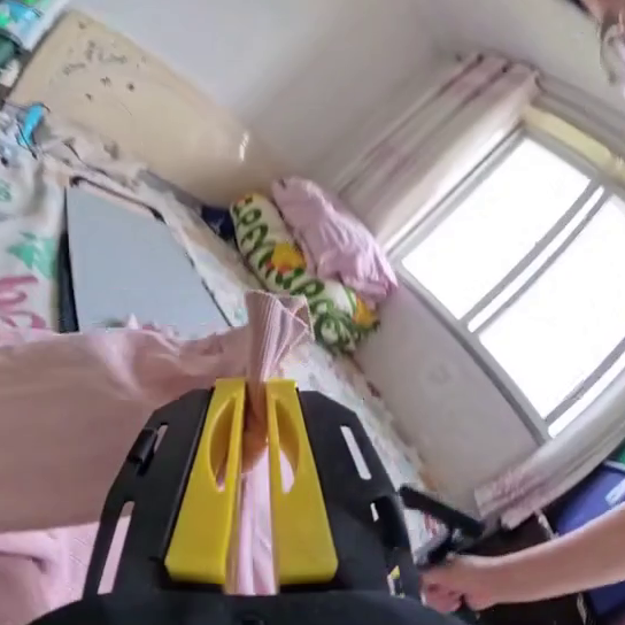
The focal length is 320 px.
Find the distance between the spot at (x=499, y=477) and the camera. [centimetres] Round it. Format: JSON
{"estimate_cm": 116}

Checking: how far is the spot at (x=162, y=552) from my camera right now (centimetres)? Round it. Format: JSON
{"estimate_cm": 5}

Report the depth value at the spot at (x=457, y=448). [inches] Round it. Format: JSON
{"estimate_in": 52}

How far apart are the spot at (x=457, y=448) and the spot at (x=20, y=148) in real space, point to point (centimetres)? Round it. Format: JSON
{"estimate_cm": 208}

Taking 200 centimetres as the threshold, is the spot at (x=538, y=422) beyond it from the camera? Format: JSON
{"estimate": false}

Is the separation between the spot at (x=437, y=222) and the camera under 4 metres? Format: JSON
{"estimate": true}

